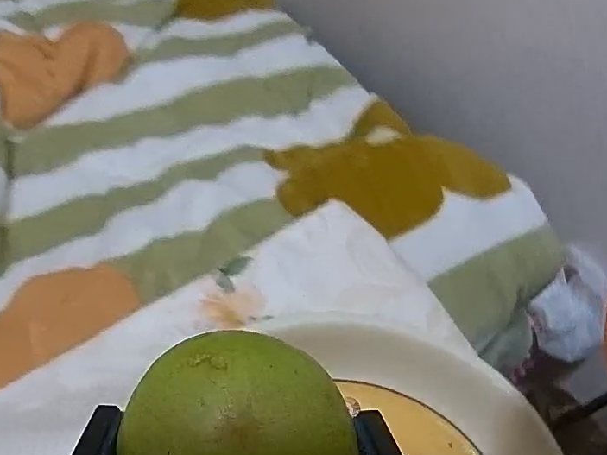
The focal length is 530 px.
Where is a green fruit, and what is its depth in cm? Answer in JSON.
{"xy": [236, 432], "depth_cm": 8.7}
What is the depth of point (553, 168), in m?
0.630
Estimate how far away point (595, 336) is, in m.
0.612
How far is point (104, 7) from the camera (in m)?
0.757
